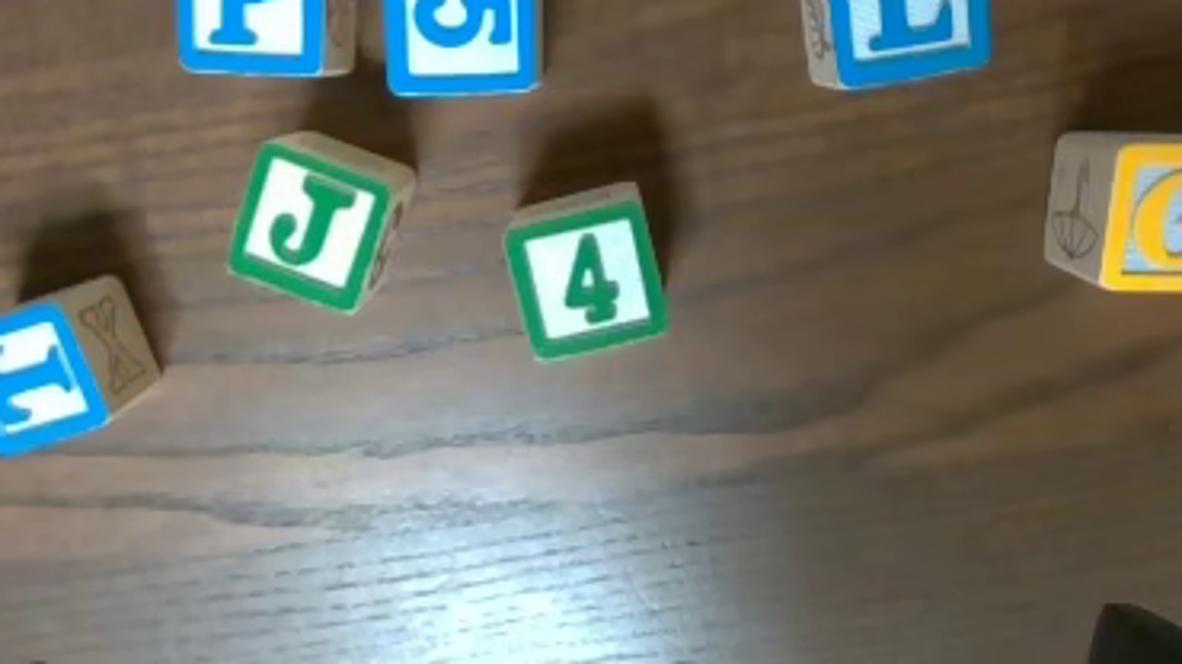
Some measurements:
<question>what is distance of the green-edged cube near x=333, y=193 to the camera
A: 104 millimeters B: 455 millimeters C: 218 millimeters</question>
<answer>C: 218 millimeters</answer>
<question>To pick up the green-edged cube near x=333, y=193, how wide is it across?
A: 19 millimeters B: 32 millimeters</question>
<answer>B: 32 millimeters</answer>
